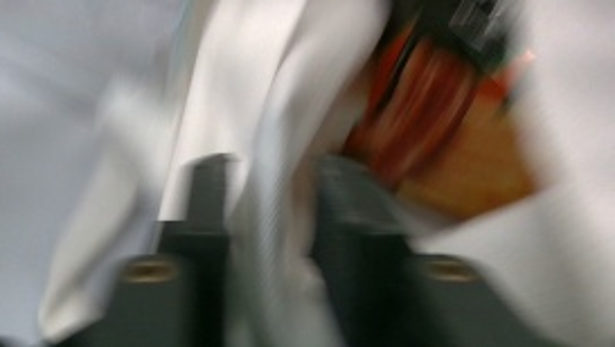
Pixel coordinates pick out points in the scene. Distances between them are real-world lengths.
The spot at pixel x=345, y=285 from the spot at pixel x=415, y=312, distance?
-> 0.015 metres
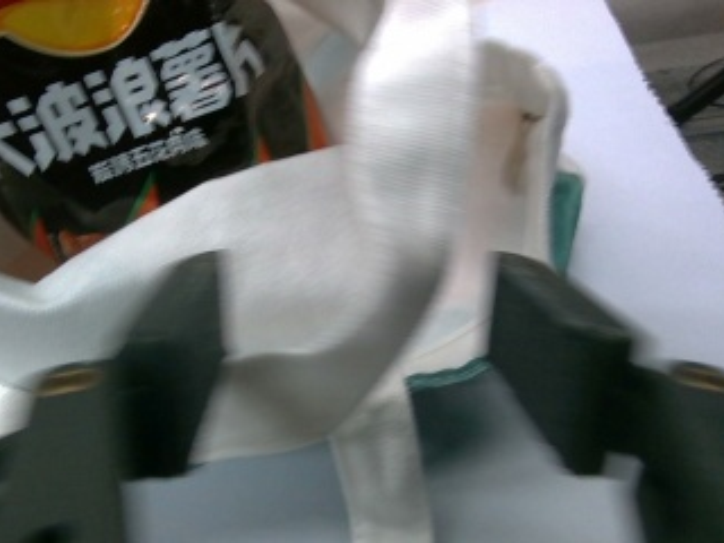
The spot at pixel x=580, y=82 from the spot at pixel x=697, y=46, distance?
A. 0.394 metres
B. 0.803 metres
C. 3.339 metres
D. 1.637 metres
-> D
